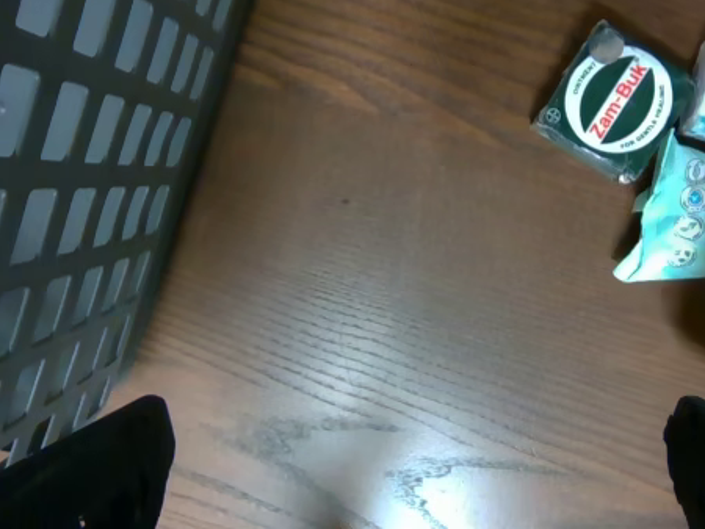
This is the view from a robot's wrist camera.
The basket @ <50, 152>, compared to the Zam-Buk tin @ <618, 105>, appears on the left side in the image.
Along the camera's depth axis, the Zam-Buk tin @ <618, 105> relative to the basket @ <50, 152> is farther.
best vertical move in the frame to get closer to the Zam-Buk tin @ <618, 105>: up
